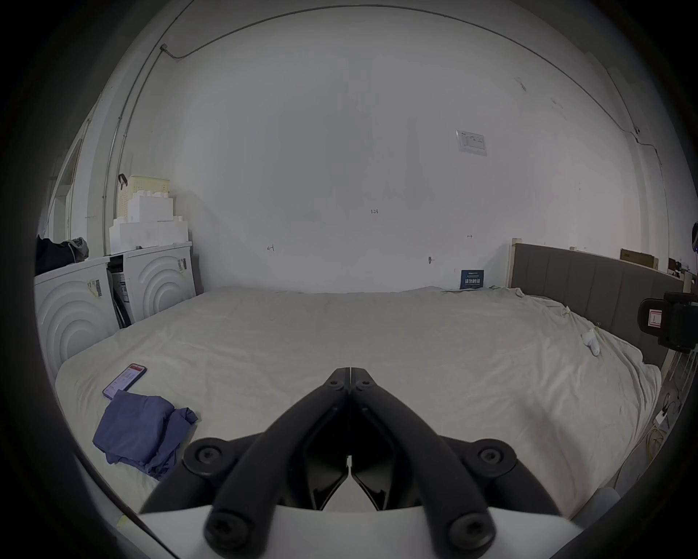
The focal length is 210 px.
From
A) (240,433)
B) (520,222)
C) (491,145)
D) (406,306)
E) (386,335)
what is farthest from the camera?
(520,222)

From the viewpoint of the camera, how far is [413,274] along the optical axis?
1.196m

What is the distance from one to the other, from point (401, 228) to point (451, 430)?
1.049 metres

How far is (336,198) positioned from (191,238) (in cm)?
112.0

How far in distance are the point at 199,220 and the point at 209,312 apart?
83.8 cm

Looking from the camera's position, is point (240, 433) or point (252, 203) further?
point (252, 203)

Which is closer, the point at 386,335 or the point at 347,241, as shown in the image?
the point at 386,335

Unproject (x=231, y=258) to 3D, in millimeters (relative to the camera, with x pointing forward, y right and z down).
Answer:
(1241, -795, -144)

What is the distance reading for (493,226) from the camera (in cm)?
110.2

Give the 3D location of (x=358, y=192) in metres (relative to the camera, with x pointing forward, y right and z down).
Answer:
(1.115, 0.049, -0.505)

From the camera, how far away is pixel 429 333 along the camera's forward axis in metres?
0.631

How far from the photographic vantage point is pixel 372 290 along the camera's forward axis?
4.032 ft

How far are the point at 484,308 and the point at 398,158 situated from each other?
934 millimetres

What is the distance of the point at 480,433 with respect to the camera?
0.250 meters

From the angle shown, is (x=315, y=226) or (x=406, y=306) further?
(x=315, y=226)

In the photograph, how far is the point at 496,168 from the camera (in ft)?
3.315

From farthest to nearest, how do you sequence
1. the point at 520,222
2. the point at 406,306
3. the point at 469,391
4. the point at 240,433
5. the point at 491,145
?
the point at 520,222
the point at 491,145
the point at 406,306
the point at 469,391
the point at 240,433

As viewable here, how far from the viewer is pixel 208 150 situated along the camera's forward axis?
1.078 metres

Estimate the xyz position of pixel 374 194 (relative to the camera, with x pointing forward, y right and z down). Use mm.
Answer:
(1112, 145, -494)

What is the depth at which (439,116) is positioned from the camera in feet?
3.151

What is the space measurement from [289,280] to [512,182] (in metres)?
1.654

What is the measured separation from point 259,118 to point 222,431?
1.602 metres

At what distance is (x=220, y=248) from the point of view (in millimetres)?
1232
